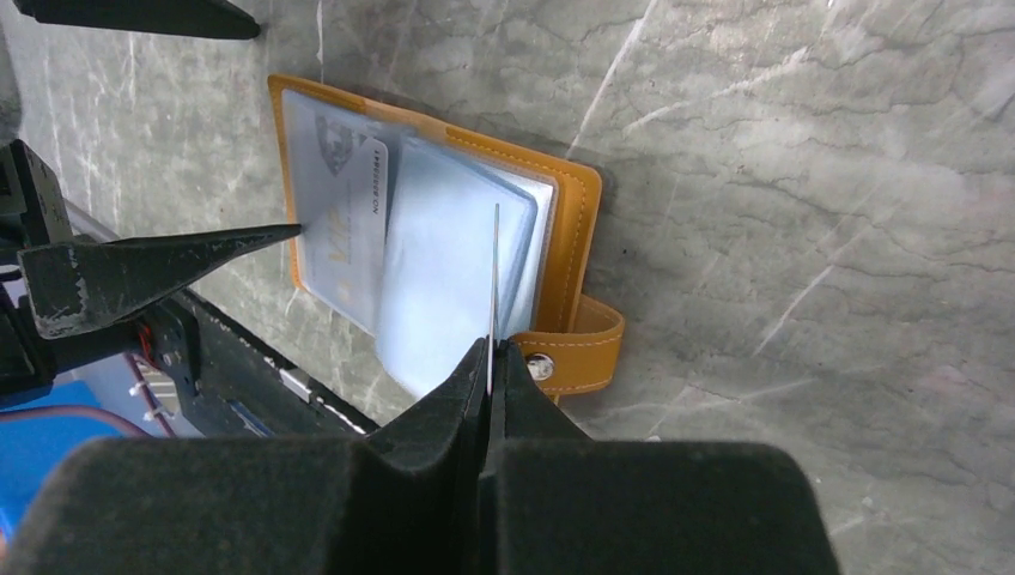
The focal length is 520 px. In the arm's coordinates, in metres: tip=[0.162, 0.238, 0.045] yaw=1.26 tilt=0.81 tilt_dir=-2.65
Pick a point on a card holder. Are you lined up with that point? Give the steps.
Card holder: at (569, 346)
Going straight down, the gripper lands at: (543, 324)
Error right in the image ≈ 0.016 m
Error up in the image ≈ 0.001 m
Image right, in the arm's axes = (cos(yaw), sin(yaw)) = (cos(1.26), sin(1.26)) = (0.306, 0.952)
Image up, in the arm's axes = (-sin(yaw), cos(yaw)) = (-0.952, 0.306)
Move = error right · image right + error up · image up = 0.016 · (0.306, 0.952) + 0.001 · (-0.952, 0.306) = (0.004, 0.016) m
Goal = tip + move = (0.162, 0.238) + (0.004, 0.016) = (0.166, 0.254) m
Distance to move = √(0.004² + 0.016²) = 0.016 m
Lined up (within 0.02 m)? 0.016 < 0.02, so yes
